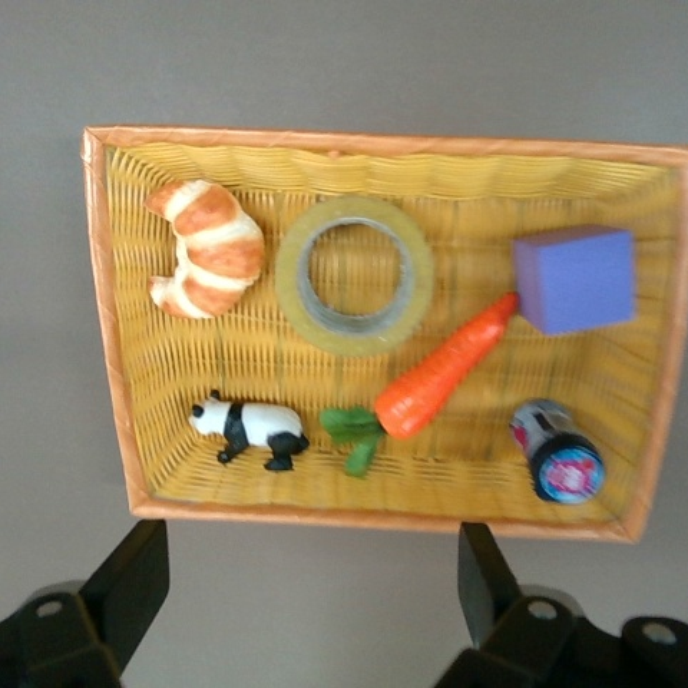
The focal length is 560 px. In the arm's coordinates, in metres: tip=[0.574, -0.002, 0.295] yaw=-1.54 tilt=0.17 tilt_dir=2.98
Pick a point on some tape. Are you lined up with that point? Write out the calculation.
Tape: at (337, 333)
Going straight down, the gripper lands at: (343, 352)
Offset right in the image ≈ -0.004 m
Offset up in the image ≈ 0.014 m
Image right, in the arm's axes = (cos(yaw), sin(yaw)) = (cos(-1.54), sin(-1.54)) = (0.031, -1.000)
Image up, in the arm's axes = (-sin(yaw), cos(yaw)) = (1.000, 0.031)
Move = offset right × image right + offset up × image up = -0.004 × (0.031, -1.000) + 0.014 × (1.000, 0.031) = (0.014, 0.004) m
Target = tip + move = (0.574, -0.002) + (0.014, 0.004) = (0.588, 0.002) m
Length of the move = √(0.014² + 0.004²) = 0.015 m
Lined up (within 0.02 m)? 0.015 < 0.02, so yes
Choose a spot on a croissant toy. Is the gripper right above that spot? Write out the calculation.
Croissant toy: at (220, 242)
Going straight down, the gripper lands at: (343, 352)
Offset right in the image ≈ -0.082 m
Offset up in the image ≈ 0.079 m
Image right, in the arm's axes = (cos(yaw), sin(yaw)) = (cos(-1.54), sin(-1.54)) = (0.031, -1.000)
Image up, in the arm's axes = (-sin(yaw), cos(yaw)) = (1.000, 0.031)
Move = offset right × image right + offset up × image up = -0.082 × (0.031, -1.000) + 0.079 × (1.000, 0.031) = (0.076, 0.084) m
Target = tip + move = (0.574, -0.002) + (0.076, 0.084) = (0.650, 0.082) m
Length of the move = √(0.076² + 0.084²) = 0.113 m
Lined up (within 0.02 m)? 0.113 ≥ 0.02, so no
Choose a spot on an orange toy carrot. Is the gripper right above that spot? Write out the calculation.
Orange toy carrot: at (417, 394)
Going straight down, the gripper lands at: (343, 352)
Offset right in the image ≈ 0.055 m
Offset up in the image ≈ -0.036 m
Image right, in the arm's axes = (cos(yaw), sin(yaw)) = (cos(-1.54), sin(-1.54)) = (0.031, -1.000)
Image up, in the arm's axes = (-sin(yaw), cos(yaw)) = (1.000, 0.031)
Move = offset right × image right + offset up × image up = 0.055 × (0.031, -1.000) + (-0.036) × (1.000, 0.031) = (-0.034, -0.056) m
Target = tip + move = (0.574, -0.002) + (-0.034, -0.056) = (0.540, -0.058) m
Length of the move = √((-0.034)² + (-0.056)²) = 0.066 m
Lined up (within 0.02 m)? 0.066 ≥ 0.02, so no
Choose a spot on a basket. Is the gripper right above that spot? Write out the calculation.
Basket: at (478, 194)
Going straight down, the gripper lands at: (343, 352)
Offset right in the image ≈ 0.099 m
Offset up in the image ≈ 0.108 m
Image right, in the arm's axes = (cos(yaw), sin(yaw)) = (cos(-1.54), sin(-1.54)) = (0.031, -1.000)
Image up, in the arm's axes = (-sin(yaw), cos(yaw)) = (1.000, 0.031)
Move = offset right × image right + offset up × image up = 0.099 × (0.031, -1.000) + 0.108 × (1.000, 0.031) = (0.111, -0.096) m
Target = tip + move = (0.574, -0.002) + (0.111, -0.096) = (0.685, -0.098) m
Length of the move = √(0.111² + (-0.096)²) = 0.147 m
Lined up (within 0.02 m)? 0.147 ≥ 0.02, so no
